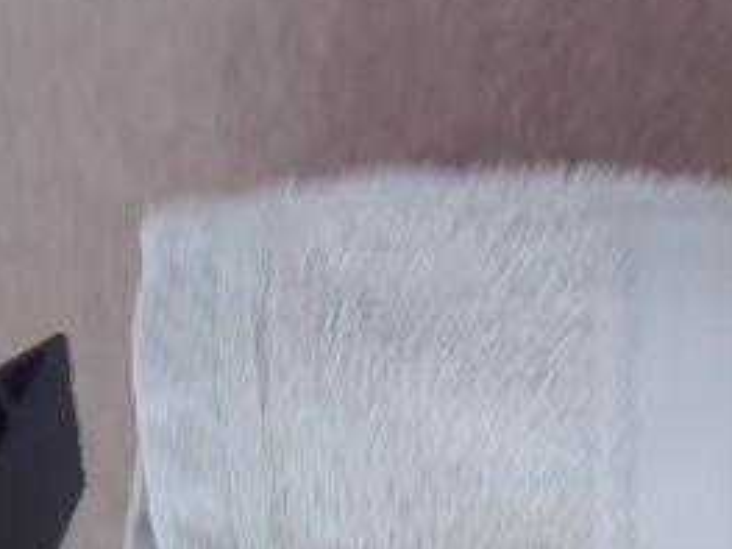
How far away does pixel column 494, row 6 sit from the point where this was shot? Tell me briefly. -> It's roughly 24.5 cm from the lens.
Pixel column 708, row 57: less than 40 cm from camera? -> Yep.
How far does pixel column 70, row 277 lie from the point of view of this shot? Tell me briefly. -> About 26.0 cm.
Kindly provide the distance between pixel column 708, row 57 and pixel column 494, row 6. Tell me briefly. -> I get 3.5 cm.
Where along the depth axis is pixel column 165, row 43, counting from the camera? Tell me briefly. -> Around 25.5 cm.
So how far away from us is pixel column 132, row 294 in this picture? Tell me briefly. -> Approximately 25.9 cm.
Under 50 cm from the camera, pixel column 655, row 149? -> Yep.
